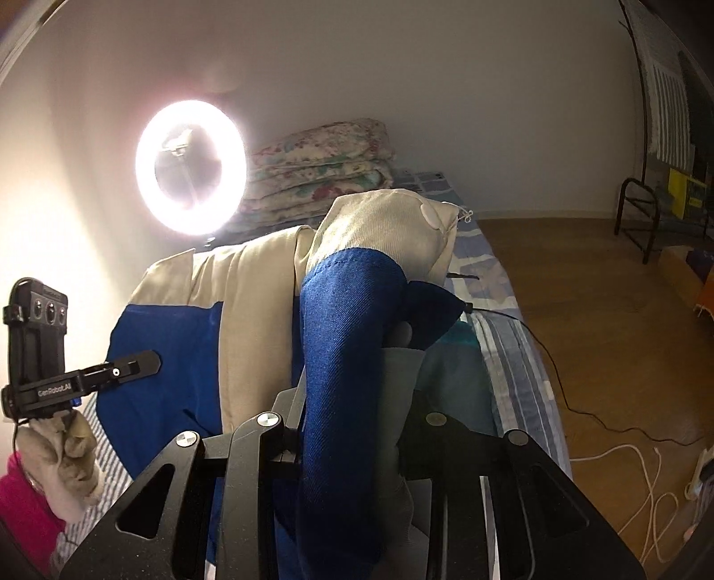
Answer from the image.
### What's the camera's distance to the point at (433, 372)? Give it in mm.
About 289 millimetres.

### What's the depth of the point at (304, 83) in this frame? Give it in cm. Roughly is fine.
Approximately 101 centimetres.

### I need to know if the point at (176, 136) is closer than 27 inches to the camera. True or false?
True.

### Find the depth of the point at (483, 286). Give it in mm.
It's 477 millimetres away.

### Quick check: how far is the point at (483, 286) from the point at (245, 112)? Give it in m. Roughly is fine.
I get 1.34 metres.

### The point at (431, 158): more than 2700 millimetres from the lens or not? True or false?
False.

